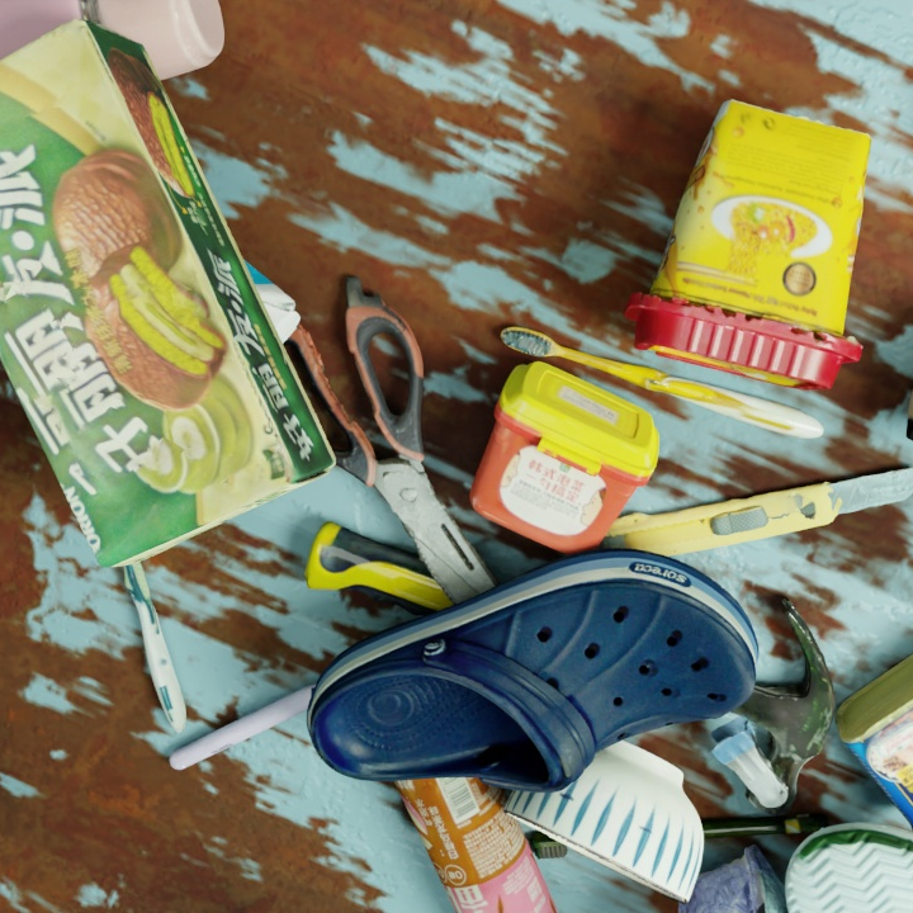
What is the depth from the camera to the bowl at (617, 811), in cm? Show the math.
Edges: (509, 792), (695, 884)
Real size parallel to the image plane: about 12.0 cm
Size in pixels = sqrt((695 - 509)^2 + (884 - 792)^2) = 208 px
Focal length: about 1160 px
Depth = focal length * real size / size in pixels = 1160 * 12.0 / 208 = 66.9 cm
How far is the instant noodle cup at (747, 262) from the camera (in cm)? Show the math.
Edges: (797, 118), (733, 374)
Real size parallel to the image plane: about 13.5 cm
Size in pixels = sqrt((797 - 733)^2 + (374 - 118)^2) = 264 px
Depth = focal length * real size / size in pixels = 1160 * 13.5 / 264 = 59.3 cm
